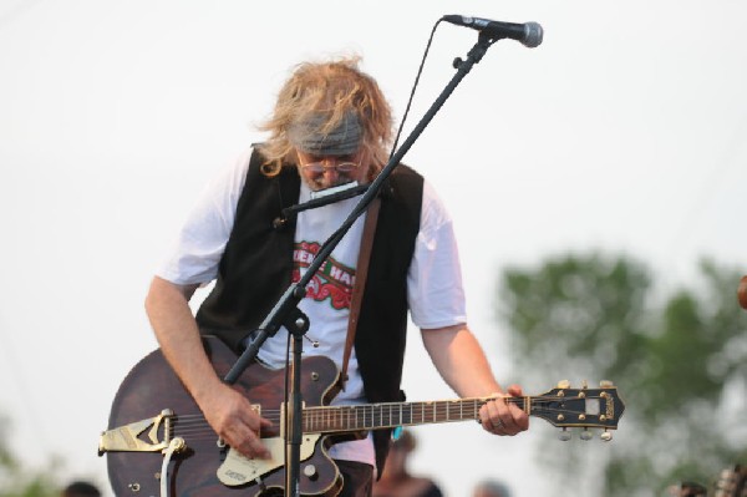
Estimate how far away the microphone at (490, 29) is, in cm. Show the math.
Opposite edges: (441, 20), (543, 29)
True size across the view ≈ 33.6 cm
Apparent size = √((543 − 441)² + (29 − 20)²) = 102 px
Focal length ≈ 3420 px
Depth = focal length × true size ÷ apparent size = 3420 × 33.6 ÷ 102 = 1126.6 cm
